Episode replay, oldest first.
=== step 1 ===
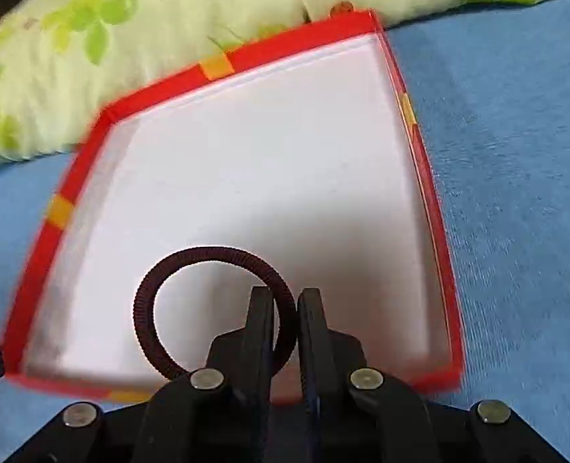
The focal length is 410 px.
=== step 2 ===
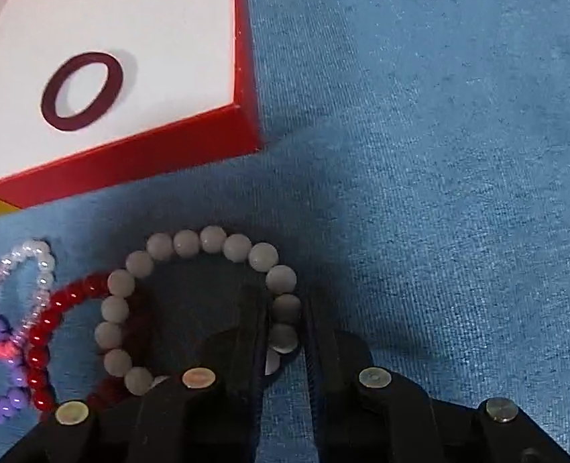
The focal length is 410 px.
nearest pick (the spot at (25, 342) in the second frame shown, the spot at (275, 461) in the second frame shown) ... The spot at (275, 461) in the second frame shown
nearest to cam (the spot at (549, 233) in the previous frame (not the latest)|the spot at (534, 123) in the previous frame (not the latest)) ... The spot at (549, 233) in the previous frame (not the latest)
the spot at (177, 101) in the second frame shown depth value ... 17.0 centimetres
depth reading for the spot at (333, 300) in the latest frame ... 13.0 centimetres
